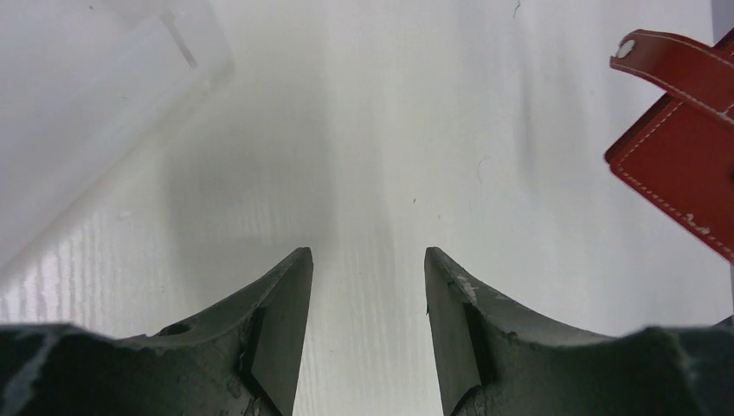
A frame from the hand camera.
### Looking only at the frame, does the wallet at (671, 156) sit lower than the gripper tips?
no

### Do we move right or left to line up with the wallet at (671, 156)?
right

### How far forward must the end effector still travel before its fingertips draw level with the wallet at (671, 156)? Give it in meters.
approximately 0.047 meters

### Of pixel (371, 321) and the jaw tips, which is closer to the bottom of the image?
pixel (371, 321)

